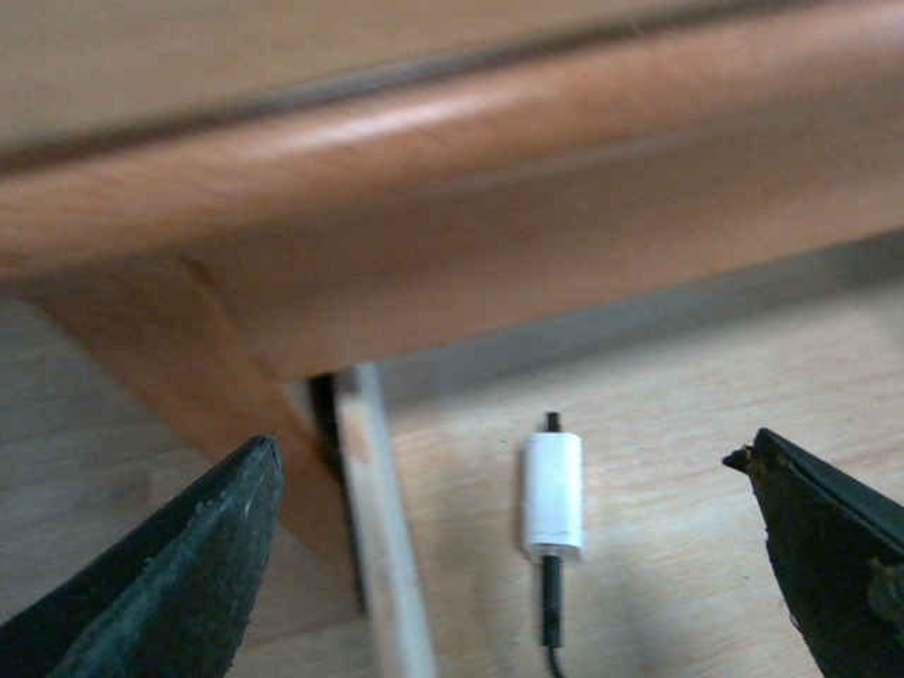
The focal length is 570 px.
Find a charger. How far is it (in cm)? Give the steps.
Position in the image: (554, 493)
Edges: (524, 545), (582, 545)
Apparent size = 582 - 524 = 58 px
Actual size: about 2.3 cm
Distance from the camera = focal length * actual size / apparent size = 570 * 2.3 / 58 = 22.6 cm
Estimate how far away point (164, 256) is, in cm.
10.9
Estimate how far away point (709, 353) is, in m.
0.300
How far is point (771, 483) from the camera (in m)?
0.092
